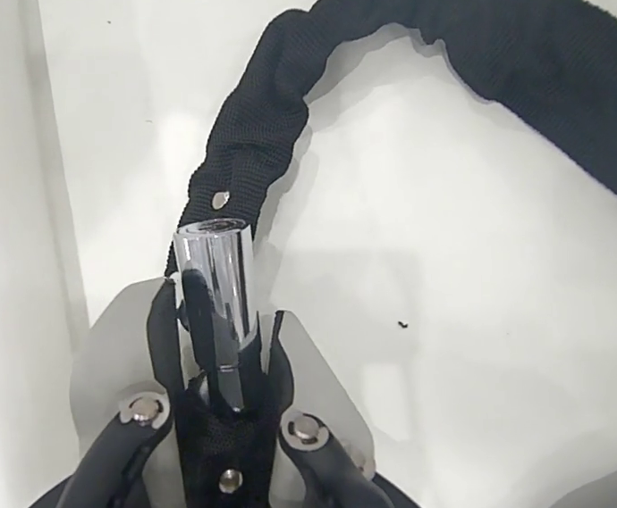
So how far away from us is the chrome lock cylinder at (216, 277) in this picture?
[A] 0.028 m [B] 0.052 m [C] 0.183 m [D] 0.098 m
[D]
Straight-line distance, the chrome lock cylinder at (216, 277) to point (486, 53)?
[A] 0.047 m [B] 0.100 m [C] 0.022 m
[B]
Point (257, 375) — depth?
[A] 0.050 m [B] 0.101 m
[B]
